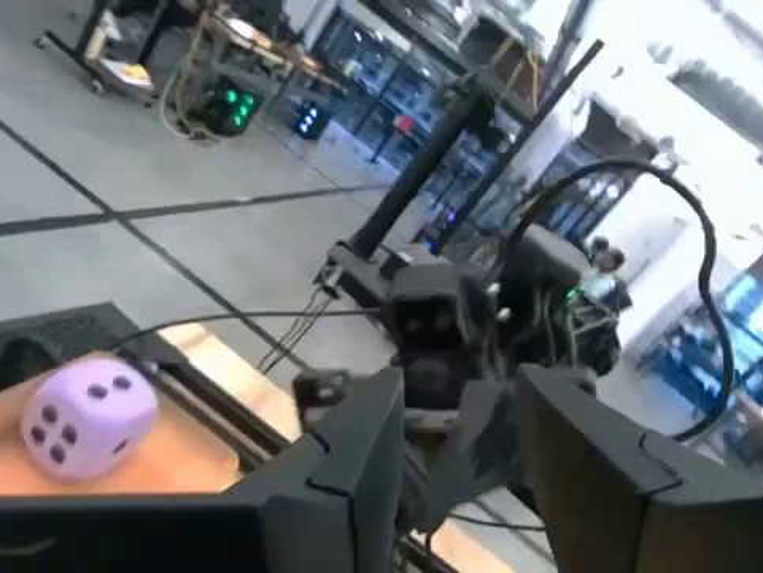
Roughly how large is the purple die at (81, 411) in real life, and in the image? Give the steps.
Physical size ≈ 9.9 cm
Endpoints: (48, 377), (126, 456)
Apparent size = √((126 − 48)² + (456 − 377)²) = 111 px
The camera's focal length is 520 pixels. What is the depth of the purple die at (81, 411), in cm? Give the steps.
Depth = focal length × physical size ÷ apparent size = 520 × 9.9 ÷ 111 = 46.4 cm
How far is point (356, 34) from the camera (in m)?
4.973
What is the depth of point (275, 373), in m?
2.327
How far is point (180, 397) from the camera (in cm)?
61.1
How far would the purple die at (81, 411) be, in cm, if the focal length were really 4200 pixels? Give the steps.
Depth = focal length × physical size ÷ apparent size = 4200 × 9.9 ÷ 111 = 374.6 cm
